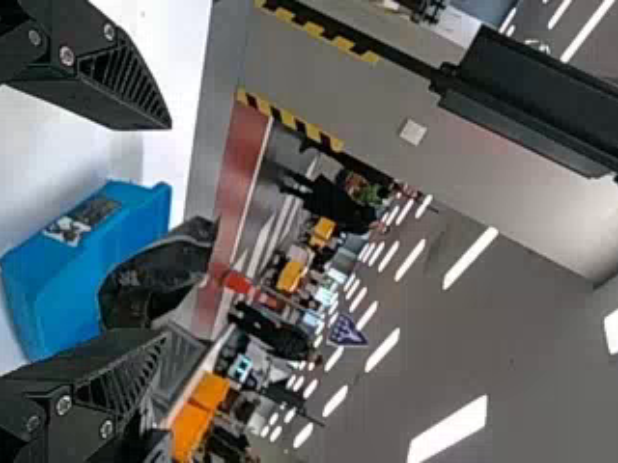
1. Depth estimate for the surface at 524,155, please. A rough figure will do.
8 feet
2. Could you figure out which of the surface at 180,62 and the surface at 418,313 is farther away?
The surface at 418,313
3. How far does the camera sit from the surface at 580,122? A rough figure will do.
5 feet
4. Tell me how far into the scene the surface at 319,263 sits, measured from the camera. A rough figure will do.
34 feet
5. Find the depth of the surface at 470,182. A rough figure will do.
8 feet
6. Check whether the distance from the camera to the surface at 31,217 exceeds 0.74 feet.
Yes
